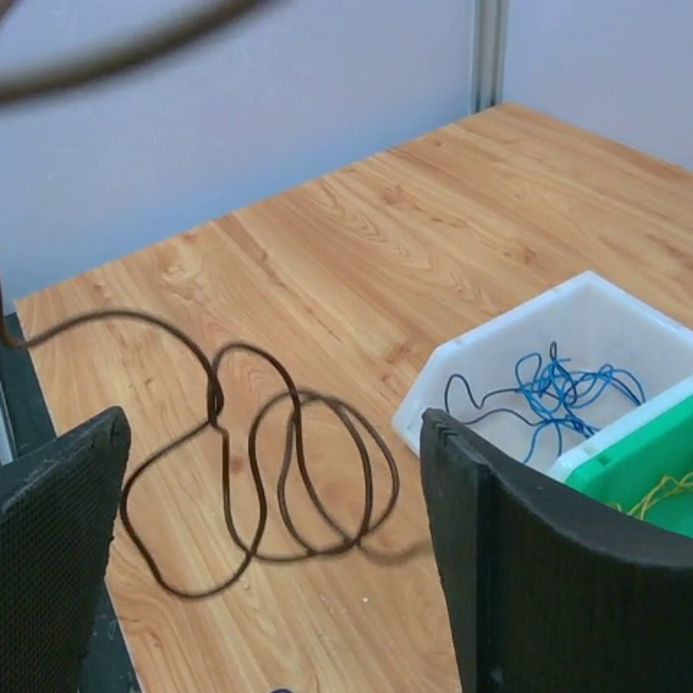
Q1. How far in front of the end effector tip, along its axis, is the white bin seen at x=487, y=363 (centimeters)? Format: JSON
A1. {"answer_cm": 19.0}

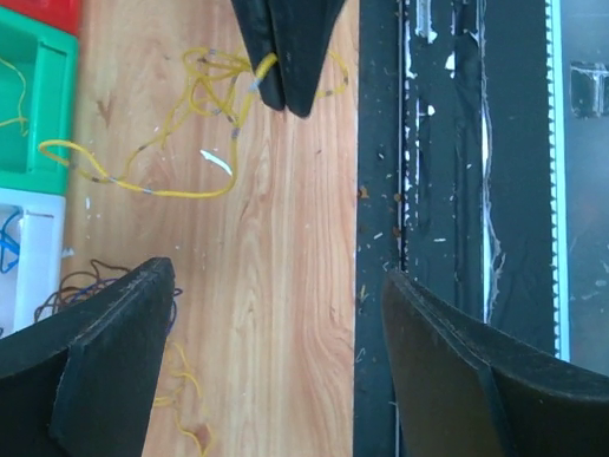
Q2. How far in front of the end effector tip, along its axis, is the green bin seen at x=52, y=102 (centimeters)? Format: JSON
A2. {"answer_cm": 21.3}

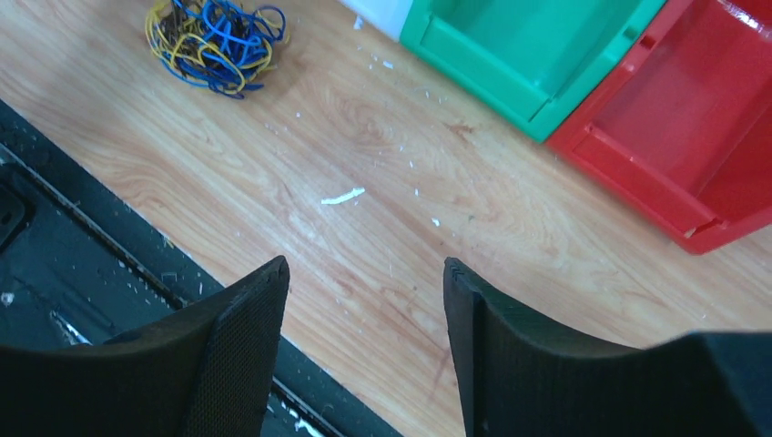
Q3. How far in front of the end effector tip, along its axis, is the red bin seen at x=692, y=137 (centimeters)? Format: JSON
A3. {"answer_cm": 14.0}

